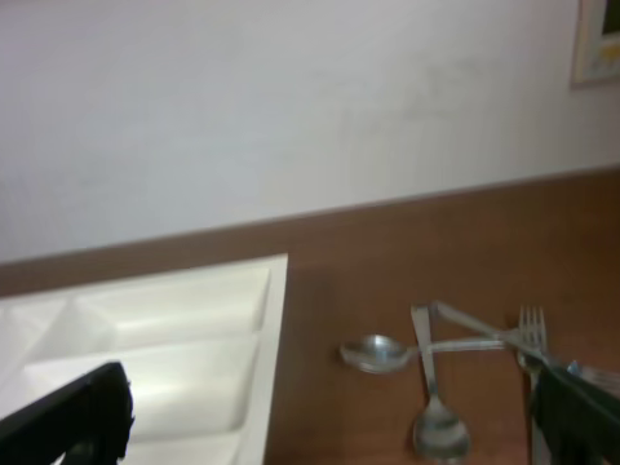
The lateral offset of the spoon handle located at <419, 310> from the gripper fingertips is 0.091 m to the right.
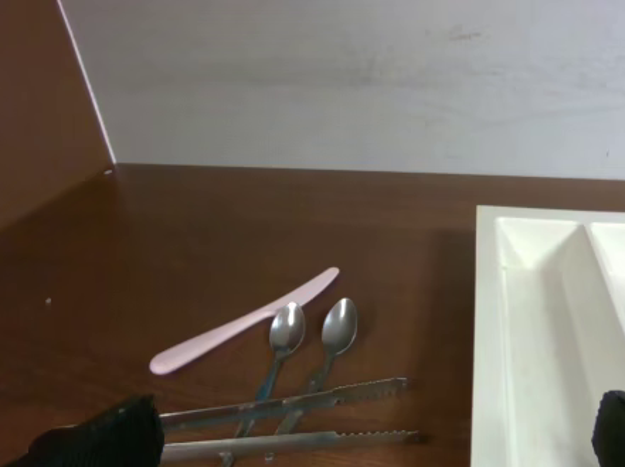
The lateral offset of the tray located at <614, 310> from the gripper fingertips is 0.155 m to the right.
